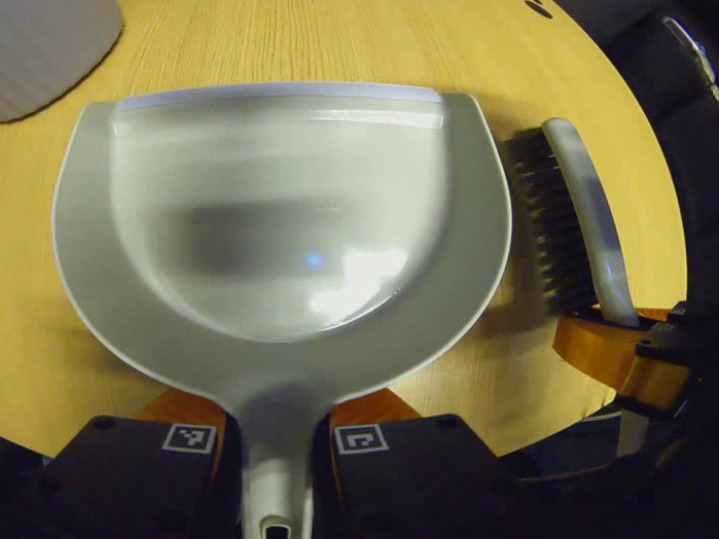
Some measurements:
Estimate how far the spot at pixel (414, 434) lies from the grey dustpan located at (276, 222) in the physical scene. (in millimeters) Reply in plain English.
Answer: Around 104 millimetres, point to point.
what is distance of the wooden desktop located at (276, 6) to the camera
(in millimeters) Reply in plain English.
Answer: Somewhere near 159 millimetres.
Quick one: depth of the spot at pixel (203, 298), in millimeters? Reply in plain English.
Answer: 124 millimetres.
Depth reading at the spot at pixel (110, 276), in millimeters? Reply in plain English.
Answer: Roughly 103 millimetres from the viewpoint.
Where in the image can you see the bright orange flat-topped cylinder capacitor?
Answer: I can't spot any bright orange flat-topped cylinder capacitor.
